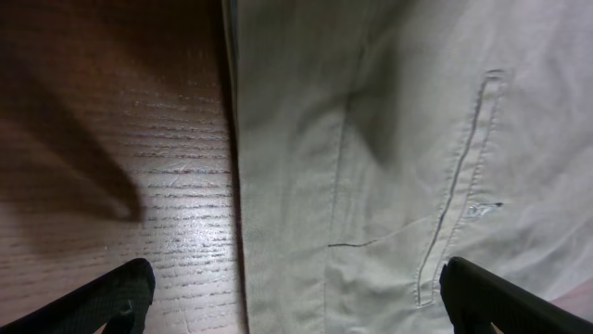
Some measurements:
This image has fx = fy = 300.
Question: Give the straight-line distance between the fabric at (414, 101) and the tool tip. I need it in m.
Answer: Distance is 0.083 m.

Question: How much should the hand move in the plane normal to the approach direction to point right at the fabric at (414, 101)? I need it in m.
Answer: Go 0.049 m right and 0.042 m up.

